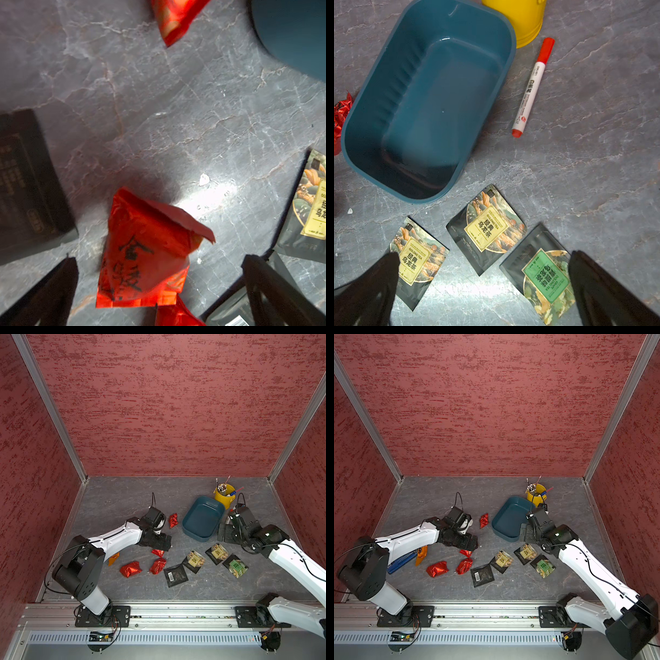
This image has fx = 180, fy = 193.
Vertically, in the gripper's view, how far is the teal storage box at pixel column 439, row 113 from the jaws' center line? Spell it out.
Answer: Two centimetres up
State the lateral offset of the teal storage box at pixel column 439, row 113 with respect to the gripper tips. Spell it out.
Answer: Seven centimetres to the left
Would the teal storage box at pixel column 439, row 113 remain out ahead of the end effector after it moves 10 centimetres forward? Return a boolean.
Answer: True
